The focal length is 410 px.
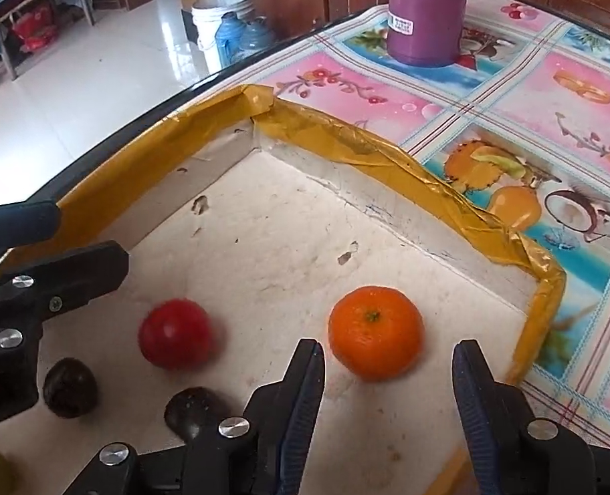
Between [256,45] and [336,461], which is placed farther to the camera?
[256,45]

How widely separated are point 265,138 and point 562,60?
270 millimetres

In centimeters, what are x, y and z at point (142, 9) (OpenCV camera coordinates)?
(-143.8, -192.4, 281.0)

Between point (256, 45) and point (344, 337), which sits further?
point (256, 45)

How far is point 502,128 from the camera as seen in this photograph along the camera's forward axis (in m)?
0.239

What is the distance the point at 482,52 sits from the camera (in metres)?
0.307

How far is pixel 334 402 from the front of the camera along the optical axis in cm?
15.1

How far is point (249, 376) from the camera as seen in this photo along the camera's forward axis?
0.531 ft

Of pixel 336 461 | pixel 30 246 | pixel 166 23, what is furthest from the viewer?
pixel 166 23

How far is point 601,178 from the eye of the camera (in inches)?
8.02

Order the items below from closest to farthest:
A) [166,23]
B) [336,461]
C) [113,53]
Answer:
[336,461], [113,53], [166,23]

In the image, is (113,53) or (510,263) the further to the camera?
(113,53)

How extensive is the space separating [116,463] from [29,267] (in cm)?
7.0

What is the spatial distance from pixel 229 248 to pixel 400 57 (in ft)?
0.697

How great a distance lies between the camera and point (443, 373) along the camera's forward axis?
0.489ft

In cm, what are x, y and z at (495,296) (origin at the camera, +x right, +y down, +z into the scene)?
(8.1, 2.2, 16.2)

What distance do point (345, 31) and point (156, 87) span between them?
1.839m

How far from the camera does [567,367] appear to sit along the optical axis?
14.2cm

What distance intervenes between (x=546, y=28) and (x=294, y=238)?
33.3cm

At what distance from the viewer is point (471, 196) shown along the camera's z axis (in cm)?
20.6

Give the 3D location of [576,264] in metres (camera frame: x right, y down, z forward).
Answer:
(0.133, 0.009, 0.172)

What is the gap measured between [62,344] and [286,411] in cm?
15.5

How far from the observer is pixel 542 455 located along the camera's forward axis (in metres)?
0.059
